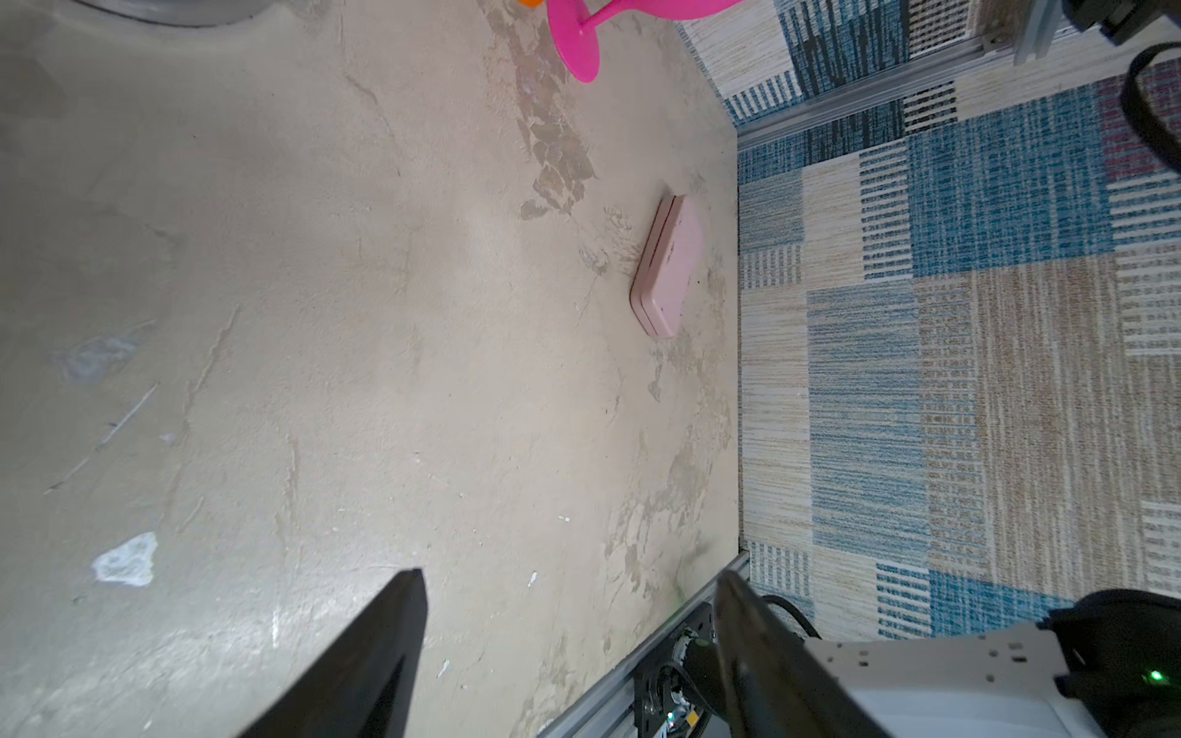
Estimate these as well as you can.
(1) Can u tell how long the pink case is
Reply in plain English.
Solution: 162 mm end to end.
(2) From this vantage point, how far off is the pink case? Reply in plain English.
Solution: I'd say 451 mm.
